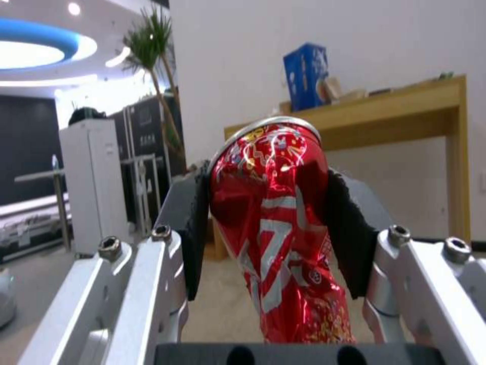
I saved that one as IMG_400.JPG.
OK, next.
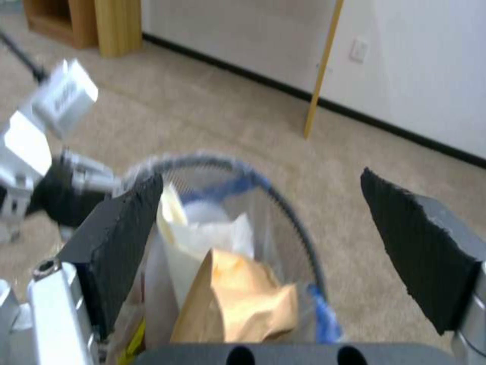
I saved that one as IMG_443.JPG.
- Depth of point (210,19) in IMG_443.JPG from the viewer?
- 5.9 feet.
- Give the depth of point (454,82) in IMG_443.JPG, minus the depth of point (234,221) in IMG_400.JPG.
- 4.5 feet.
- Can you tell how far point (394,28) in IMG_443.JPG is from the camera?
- 4.9 feet.
